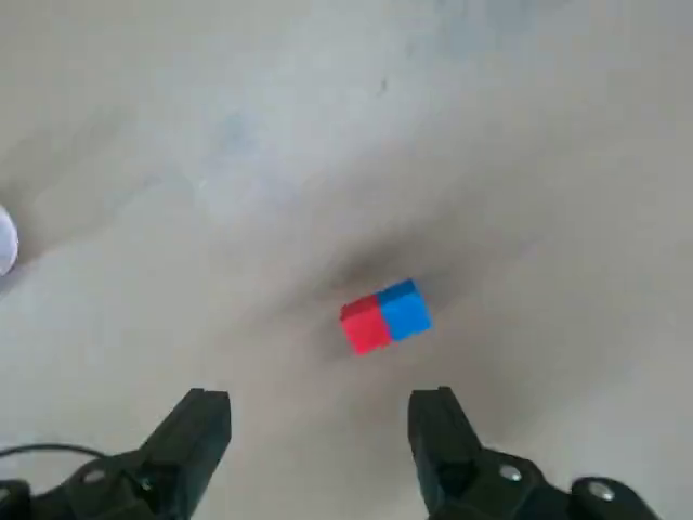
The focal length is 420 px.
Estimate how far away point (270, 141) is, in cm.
34.8
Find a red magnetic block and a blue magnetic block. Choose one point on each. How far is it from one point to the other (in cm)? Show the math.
Red magnetic block: at (364, 325), depth ≈ 35.3 cm
Blue magnetic block: at (403, 306), depth ≈ 35.0 cm
Gap in the image plane ≈ 3.6 cm
Depth gap = 35.3 - 35.0 = 0.3 cm
Distance = sqrt(gap in the image plane^2 + depth gap^2) = sqrt(3.6^2 + 0.3^2) = 3.6 cm
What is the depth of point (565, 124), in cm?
34.8
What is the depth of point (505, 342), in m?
0.398
